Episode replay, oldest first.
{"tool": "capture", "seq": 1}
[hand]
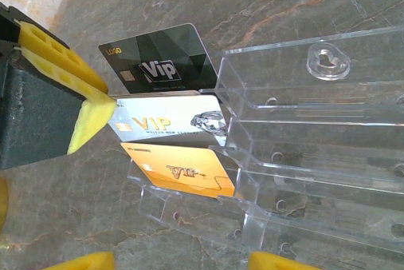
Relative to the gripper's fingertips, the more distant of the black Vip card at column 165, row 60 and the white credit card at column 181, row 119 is the black Vip card.
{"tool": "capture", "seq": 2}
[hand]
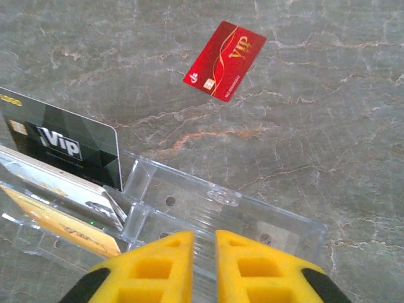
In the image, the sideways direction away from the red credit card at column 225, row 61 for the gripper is left.
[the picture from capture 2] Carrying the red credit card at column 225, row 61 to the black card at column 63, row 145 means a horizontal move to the left in the frame.
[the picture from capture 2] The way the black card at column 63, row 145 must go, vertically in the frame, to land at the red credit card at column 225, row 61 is up.
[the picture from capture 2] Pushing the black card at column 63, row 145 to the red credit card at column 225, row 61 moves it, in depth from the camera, farther
